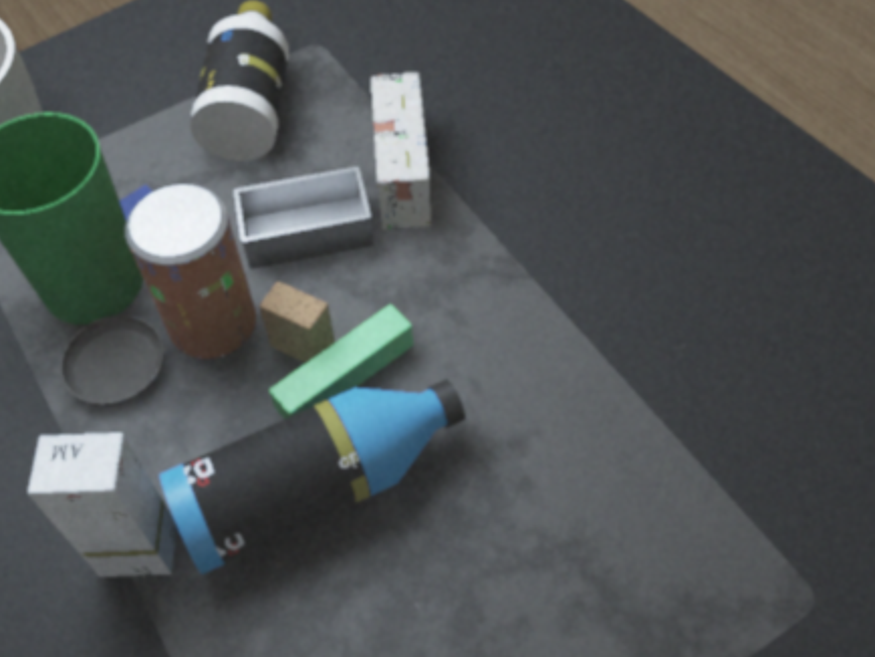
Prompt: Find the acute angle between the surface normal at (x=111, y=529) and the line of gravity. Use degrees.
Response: about 90°

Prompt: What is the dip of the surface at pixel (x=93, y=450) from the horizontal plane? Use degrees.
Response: about 0°

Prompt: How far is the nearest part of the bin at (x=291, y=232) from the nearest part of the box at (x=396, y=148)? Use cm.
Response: about 1 cm

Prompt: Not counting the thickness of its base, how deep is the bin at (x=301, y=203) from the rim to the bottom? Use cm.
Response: about 3 cm

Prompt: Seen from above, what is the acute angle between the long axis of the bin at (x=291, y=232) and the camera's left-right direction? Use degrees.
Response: about 13°

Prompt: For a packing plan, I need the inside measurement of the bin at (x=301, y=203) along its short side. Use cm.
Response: about 5 cm

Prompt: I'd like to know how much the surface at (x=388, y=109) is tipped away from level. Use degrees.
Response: about 0°

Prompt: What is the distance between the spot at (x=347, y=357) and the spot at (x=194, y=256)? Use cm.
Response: about 13 cm

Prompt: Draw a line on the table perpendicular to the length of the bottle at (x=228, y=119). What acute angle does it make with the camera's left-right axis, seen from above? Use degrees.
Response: about 3°

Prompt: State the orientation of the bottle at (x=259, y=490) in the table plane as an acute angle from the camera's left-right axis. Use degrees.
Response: about 27°

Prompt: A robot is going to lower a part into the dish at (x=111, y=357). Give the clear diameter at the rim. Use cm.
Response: about 7 cm

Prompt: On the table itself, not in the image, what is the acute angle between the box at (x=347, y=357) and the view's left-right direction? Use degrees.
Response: about 41°

